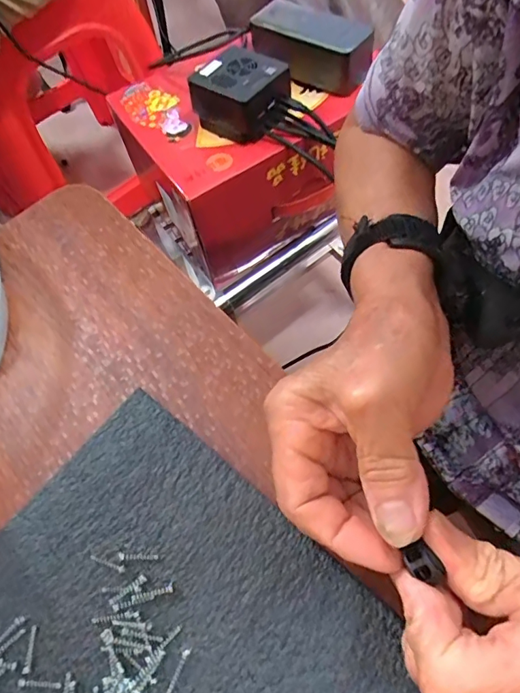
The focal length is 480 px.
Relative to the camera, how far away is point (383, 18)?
1.068m

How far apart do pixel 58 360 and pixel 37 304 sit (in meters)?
0.047

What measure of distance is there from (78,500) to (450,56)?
30.6 centimetres

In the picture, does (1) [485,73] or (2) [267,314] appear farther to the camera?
(2) [267,314]

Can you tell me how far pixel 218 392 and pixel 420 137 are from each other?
0.200m

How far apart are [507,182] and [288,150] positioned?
10.92 inches

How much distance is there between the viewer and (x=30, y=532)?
0.257 metres

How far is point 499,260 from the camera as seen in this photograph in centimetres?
26.6

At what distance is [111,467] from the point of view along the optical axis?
0.879ft

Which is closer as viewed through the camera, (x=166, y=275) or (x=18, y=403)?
(x=18, y=403)

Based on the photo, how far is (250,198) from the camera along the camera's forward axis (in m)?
0.508

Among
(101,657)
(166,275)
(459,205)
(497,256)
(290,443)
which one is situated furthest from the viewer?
(166,275)

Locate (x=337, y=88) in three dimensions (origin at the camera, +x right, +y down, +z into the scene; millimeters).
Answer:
(84, -280, 527)

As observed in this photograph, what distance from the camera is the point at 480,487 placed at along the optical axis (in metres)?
0.344

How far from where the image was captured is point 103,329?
33.0cm

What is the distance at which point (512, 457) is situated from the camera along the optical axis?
0.305 meters

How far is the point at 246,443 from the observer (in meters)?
0.278

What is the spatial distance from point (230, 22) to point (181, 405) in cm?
104.3

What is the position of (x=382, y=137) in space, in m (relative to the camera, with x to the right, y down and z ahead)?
(0.079, -0.134, 0.311)

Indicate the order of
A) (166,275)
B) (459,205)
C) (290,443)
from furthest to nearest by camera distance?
(166,275), (459,205), (290,443)

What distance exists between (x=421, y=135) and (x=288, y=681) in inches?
11.99

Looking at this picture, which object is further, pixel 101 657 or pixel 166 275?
pixel 166 275

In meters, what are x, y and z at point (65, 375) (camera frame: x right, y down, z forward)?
(-0.127, 0.019, 0.316)
